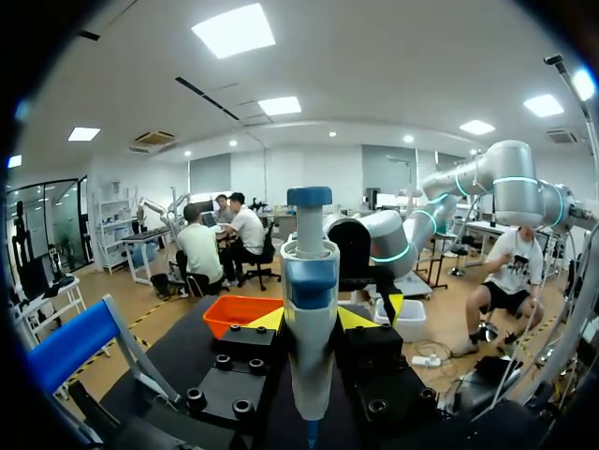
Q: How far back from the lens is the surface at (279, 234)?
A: 4.09 m
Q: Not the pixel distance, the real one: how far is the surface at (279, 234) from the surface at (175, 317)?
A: 2.71 m
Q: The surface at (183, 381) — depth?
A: 0.32 m
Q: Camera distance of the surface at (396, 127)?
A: 3.25 m
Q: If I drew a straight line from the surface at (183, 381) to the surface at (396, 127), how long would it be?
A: 4.36 m
